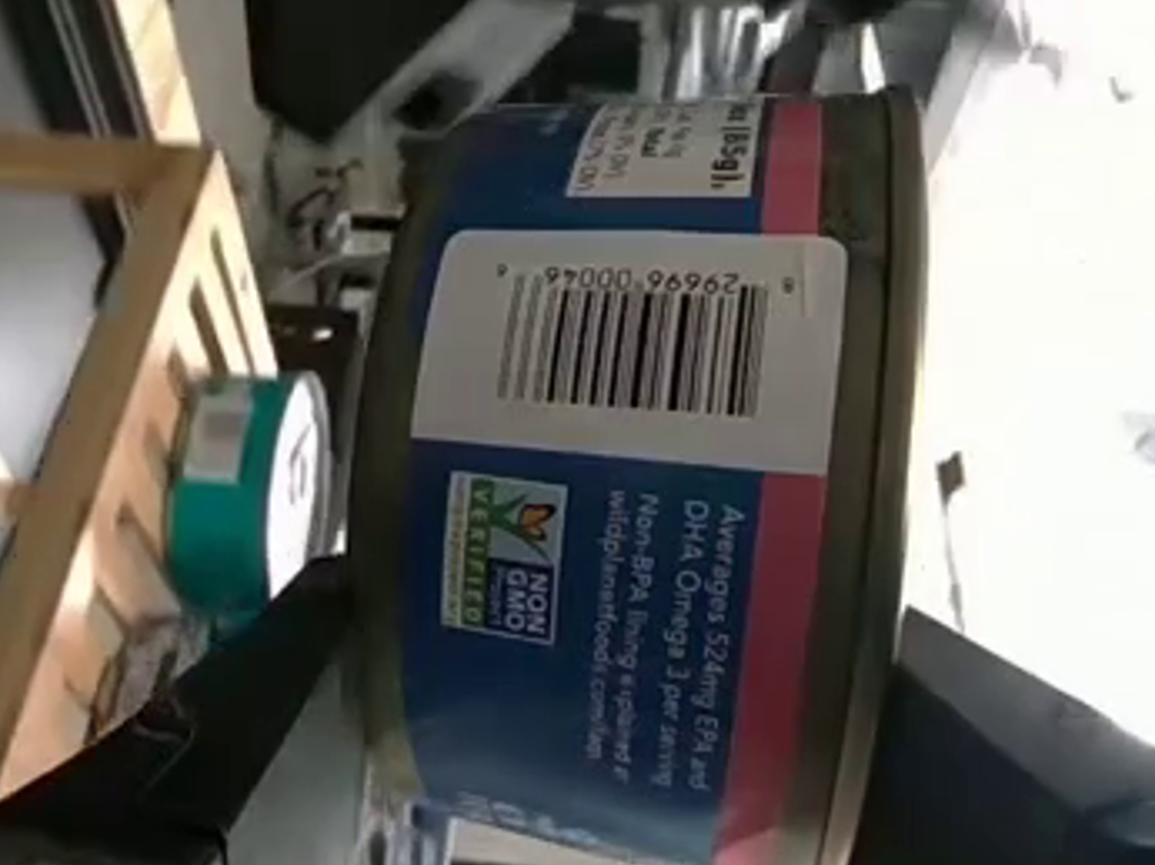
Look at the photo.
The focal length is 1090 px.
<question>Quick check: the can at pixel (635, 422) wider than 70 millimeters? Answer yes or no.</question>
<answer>no</answer>
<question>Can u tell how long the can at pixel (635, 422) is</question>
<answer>Looks like 69 millimeters.</answer>
